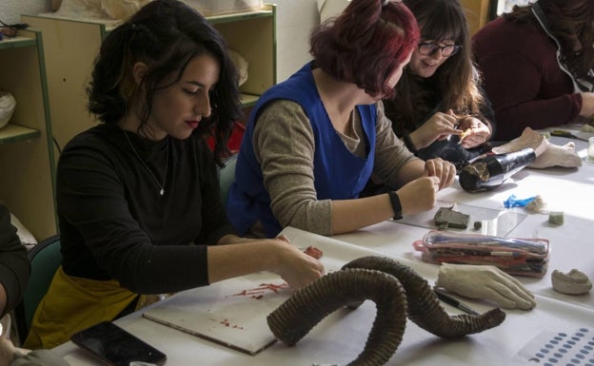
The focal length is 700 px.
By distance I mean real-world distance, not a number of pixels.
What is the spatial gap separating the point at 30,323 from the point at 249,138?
0.64 metres

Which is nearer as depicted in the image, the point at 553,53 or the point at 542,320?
the point at 542,320

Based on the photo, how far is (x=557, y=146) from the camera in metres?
2.06

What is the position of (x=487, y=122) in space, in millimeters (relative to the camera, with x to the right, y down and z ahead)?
(646, -206, 2363)

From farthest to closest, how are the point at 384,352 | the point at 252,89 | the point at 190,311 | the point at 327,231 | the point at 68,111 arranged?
the point at 252,89 > the point at 68,111 > the point at 327,231 > the point at 190,311 > the point at 384,352

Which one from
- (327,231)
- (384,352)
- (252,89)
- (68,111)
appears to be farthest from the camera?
(252,89)

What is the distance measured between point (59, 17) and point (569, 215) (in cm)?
180

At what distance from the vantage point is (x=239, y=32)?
3104mm

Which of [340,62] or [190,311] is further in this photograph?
[340,62]

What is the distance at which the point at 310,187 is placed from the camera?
1.55m

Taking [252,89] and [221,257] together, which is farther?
[252,89]

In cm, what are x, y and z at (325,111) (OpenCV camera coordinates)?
(7, -17, 166)

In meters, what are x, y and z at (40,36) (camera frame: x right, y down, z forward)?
(-0.81, -0.46, 2.20)

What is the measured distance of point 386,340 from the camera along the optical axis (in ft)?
3.32

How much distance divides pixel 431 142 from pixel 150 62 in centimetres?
101

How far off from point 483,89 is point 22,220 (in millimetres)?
1757

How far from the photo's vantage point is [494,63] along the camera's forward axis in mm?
2594

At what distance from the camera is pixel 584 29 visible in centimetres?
261

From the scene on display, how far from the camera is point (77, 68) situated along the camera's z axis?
95.8 inches

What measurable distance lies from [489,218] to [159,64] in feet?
2.73

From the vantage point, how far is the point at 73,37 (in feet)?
7.88

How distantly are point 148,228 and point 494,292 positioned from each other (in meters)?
0.70

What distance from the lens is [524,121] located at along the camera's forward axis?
250cm
